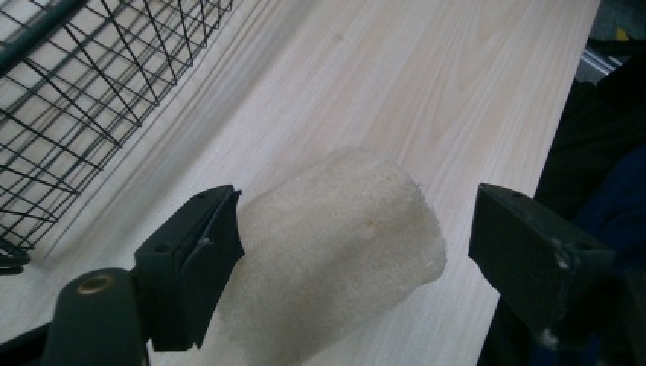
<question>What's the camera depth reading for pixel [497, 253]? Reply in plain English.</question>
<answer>Looks like 8.3 cm.</answer>
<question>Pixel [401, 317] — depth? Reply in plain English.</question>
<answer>That's 16.8 cm.</answer>
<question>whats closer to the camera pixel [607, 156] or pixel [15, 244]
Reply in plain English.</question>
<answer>Pixel [15, 244].</answer>
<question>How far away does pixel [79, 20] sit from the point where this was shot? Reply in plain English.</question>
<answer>Approximately 16.2 cm.</answer>
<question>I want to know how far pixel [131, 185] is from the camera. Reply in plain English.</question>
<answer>15.3 cm.</answer>
